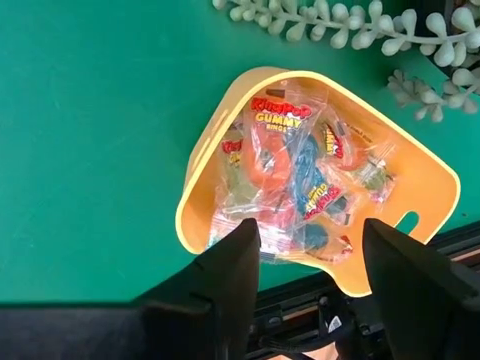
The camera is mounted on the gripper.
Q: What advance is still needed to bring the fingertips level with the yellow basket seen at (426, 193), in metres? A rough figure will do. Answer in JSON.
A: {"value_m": 0.10}
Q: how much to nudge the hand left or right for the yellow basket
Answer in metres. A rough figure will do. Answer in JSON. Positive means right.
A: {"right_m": 0.08}
